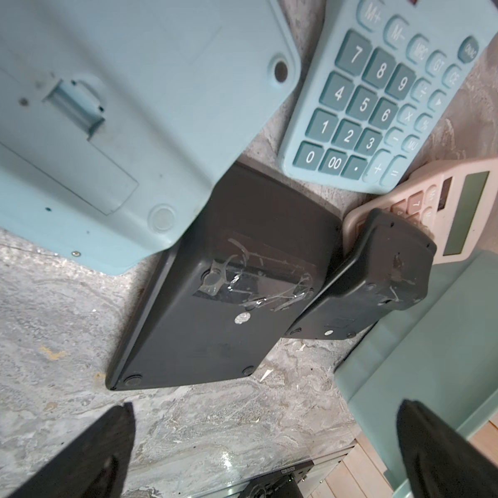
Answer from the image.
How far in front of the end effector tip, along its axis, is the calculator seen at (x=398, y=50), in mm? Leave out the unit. 118
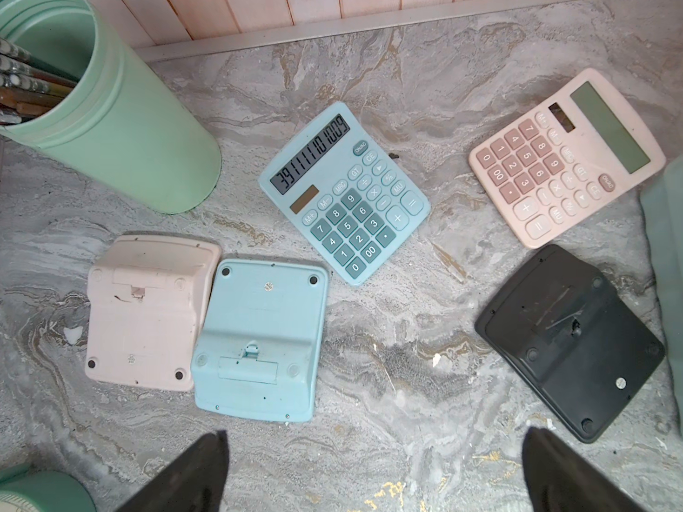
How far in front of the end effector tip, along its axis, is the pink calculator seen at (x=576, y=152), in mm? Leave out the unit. 264
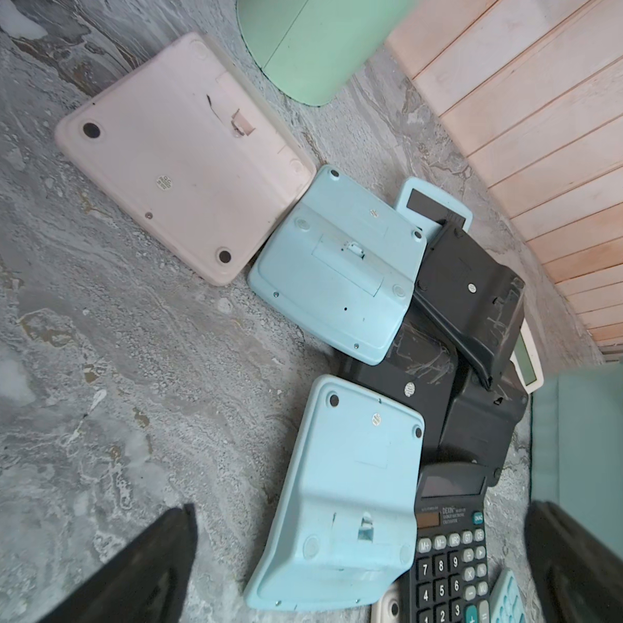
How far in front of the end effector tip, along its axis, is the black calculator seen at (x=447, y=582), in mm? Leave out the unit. 108
